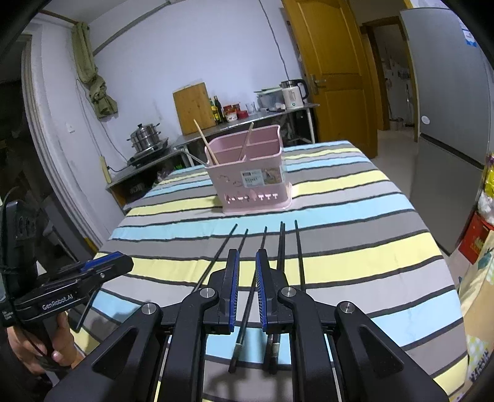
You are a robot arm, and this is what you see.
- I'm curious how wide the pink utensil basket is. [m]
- About 0.140 m.
